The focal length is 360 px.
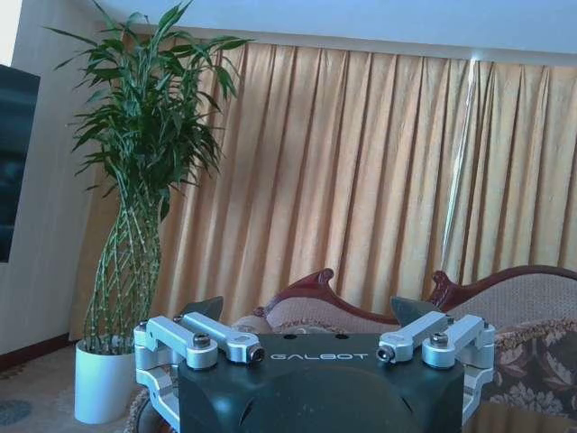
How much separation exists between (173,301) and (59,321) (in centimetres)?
83.5

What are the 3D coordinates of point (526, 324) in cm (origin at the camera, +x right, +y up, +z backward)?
(101.2, -44.2, -150.4)

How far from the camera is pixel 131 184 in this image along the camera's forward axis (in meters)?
1.805

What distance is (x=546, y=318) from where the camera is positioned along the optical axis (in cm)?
152.1

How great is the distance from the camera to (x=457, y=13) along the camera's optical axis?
5.843 feet

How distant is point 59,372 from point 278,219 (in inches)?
64.83

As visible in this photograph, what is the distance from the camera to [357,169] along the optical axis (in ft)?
7.823

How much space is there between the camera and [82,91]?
2.381m

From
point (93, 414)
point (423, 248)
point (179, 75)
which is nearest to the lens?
point (93, 414)

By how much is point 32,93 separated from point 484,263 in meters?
2.740

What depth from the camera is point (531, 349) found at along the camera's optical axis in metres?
1.432

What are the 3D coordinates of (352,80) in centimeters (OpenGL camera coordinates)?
(42.4, 95.9, -242.5)

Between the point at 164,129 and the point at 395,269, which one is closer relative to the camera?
the point at 164,129

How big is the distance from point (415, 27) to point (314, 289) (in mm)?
1546

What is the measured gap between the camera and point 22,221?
2098mm

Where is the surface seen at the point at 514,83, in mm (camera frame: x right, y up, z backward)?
(1465, 898, -2302)

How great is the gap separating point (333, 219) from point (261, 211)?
19.36 inches

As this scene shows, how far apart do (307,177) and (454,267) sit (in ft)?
3.655

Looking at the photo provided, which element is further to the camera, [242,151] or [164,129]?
[242,151]

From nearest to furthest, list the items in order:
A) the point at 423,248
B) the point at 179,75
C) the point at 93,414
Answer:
the point at 93,414
the point at 179,75
the point at 423,248

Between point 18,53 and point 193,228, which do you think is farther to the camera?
point 193,228

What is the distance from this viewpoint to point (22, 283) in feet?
7.051

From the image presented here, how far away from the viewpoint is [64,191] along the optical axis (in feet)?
7.736
